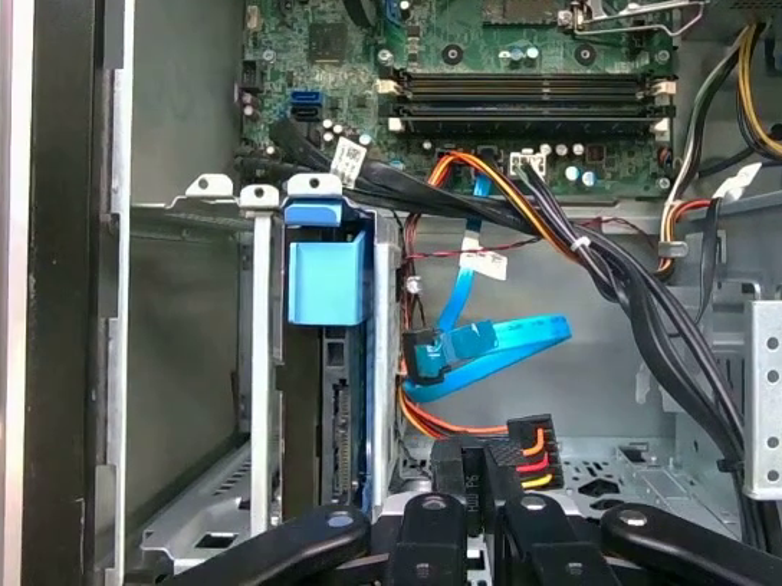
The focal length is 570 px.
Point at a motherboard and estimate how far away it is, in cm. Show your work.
Position in the image: (426, 58)
Edge pixels: (245, 48), (673, 48)
Span in the image = 673 − 245 = 428 px
True span ≈ 24.3 cm
Depth = focal length × true span ÷ span in the image = 570 × 24.3 ÷ 428 = 32.4 cm
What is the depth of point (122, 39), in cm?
17.3
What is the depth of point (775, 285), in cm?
21.7
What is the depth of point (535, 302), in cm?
33.6
